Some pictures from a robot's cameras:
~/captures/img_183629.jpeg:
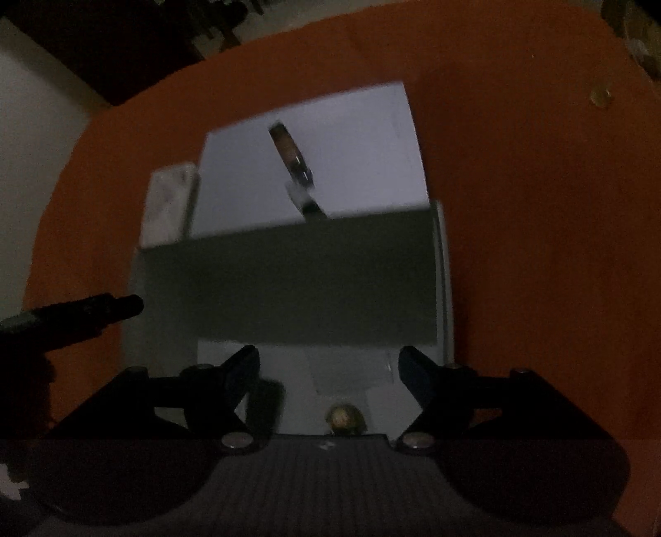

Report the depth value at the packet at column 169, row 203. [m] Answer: 0.43 meters or so.
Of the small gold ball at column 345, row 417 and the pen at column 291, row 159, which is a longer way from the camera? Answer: Probably the pen.
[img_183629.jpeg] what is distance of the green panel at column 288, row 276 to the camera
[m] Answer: It's 0.39 meters away.
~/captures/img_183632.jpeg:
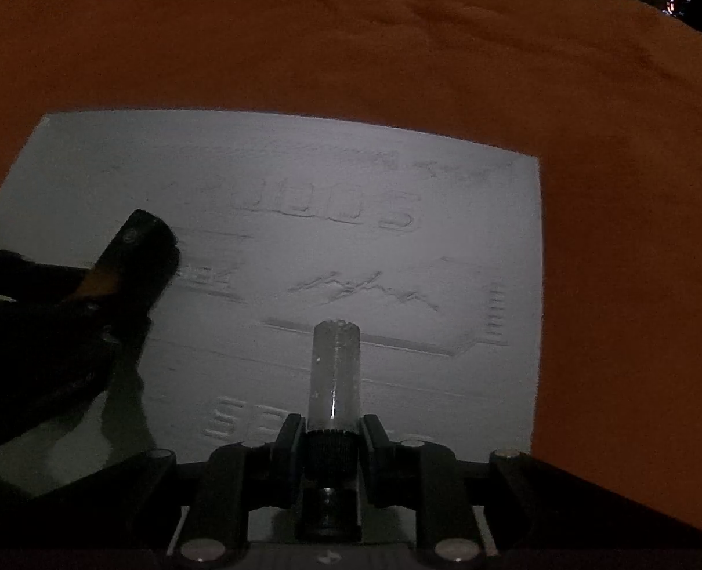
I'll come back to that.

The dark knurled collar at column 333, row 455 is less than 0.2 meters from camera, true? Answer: yep
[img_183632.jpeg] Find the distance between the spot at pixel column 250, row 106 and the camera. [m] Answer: That's 0.28 meters.
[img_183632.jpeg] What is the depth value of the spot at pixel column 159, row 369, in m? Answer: Depth: 0.17 meters.
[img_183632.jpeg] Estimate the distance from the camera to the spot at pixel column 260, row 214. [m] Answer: The camera is 0.20 meters from the spot at pixel column 260, row 214.
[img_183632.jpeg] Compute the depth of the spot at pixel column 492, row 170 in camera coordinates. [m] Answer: Somewhere near 0.21 meters.
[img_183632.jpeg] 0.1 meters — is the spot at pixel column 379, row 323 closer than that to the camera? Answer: nope
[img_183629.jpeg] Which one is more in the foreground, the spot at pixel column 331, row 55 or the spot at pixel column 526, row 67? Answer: The spot at pixel column 526, row 67 is closer to the camera.
